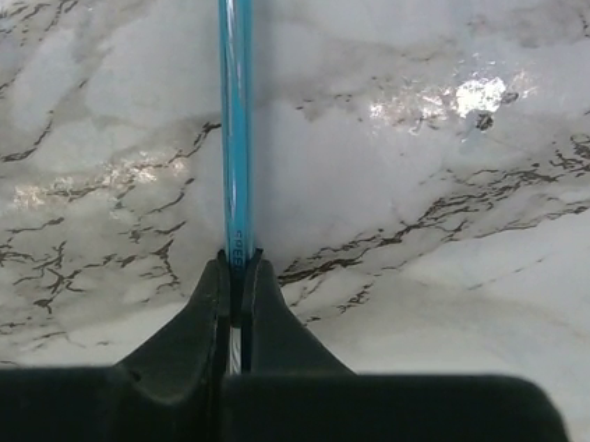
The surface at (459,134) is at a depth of thirteen centimetres.
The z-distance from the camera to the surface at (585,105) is thirteen centimetres.
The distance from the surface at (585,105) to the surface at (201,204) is ten centimetres.
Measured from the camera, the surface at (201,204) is fourteen centimetres away.
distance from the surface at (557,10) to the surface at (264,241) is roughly nine centimetres
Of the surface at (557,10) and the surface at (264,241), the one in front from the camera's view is the surface at (557,10).
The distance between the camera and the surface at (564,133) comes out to thirteen centimetres.
